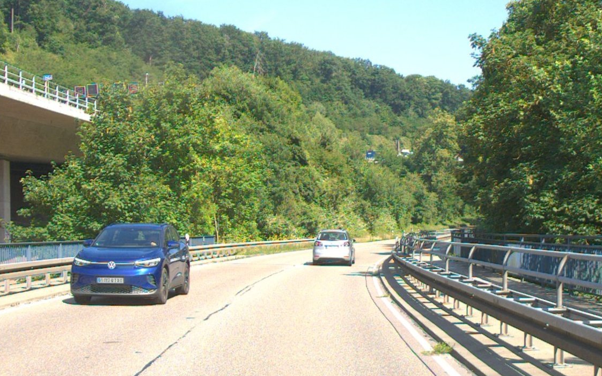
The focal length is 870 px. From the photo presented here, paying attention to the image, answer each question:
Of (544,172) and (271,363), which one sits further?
(544,172)

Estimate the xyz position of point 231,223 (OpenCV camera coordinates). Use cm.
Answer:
(-471, 229, 5857)

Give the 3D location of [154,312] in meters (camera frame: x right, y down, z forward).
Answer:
(-2.57, 2.10, 15.15)

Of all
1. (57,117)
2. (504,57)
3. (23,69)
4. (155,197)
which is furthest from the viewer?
(57,117)

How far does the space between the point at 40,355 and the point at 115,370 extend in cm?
164

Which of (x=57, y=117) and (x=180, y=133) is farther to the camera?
(x=57, y=117)

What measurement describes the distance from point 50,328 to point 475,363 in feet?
21.1

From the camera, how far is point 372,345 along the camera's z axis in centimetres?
1140

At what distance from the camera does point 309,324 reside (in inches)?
543

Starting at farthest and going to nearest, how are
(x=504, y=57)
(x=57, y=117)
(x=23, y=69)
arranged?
1. (x=57, y=117)
2. (x=23, y=69)
3. (x=504, y=57)

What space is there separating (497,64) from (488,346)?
1768 centimetres

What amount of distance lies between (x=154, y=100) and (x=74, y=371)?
117ft

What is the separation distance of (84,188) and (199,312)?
66.1 ft

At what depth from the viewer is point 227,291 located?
803 inches

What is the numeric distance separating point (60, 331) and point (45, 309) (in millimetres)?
3222

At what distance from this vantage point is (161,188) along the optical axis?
43.0 m

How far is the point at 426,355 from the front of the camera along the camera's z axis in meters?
10.6

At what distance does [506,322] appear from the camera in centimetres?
1204

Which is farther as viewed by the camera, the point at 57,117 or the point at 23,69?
the point at 57,117

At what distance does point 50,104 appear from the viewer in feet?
179

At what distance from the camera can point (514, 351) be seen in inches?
402

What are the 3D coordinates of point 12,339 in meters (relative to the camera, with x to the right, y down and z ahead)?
(-3.84, 1.93, 11.48)

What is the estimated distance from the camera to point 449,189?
2789 cm
